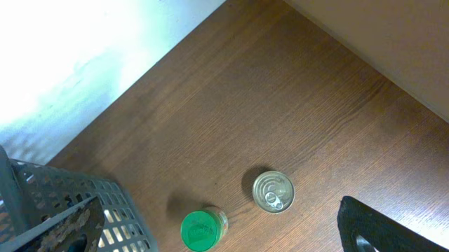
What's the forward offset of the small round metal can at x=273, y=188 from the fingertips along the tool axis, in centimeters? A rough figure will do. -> 26 cm.
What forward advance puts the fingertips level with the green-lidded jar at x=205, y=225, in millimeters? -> 204 mm.
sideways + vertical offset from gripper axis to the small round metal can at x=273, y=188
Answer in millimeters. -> Right 93 mm, down 208 mm.
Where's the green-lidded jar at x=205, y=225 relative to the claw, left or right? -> Left.
